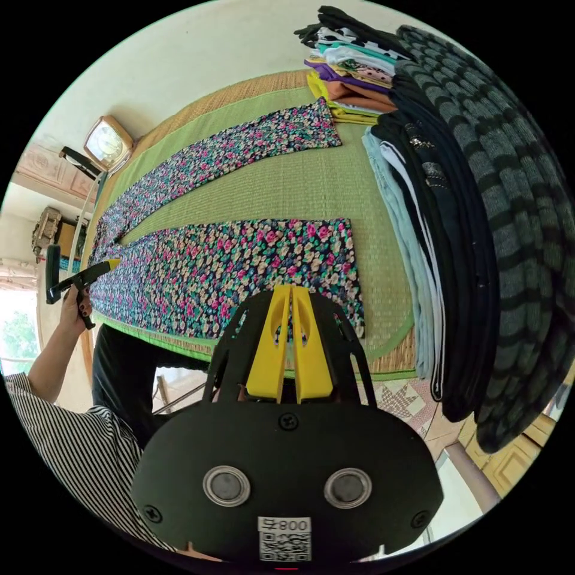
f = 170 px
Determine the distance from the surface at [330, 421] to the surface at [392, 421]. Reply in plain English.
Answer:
Around 23 mm, point to point.
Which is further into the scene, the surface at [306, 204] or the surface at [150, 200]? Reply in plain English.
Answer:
The surface at [150, 200] is the more distant one.
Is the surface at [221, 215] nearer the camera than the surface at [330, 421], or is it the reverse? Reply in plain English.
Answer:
That would be the surface at [330, 421].
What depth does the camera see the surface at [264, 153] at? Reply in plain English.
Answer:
It's about 204 mm away.
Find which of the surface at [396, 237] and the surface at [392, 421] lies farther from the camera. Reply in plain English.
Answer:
The surface at [396, 237], I'd say.
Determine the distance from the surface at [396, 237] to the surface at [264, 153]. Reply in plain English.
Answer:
They're about 222 mm apart.
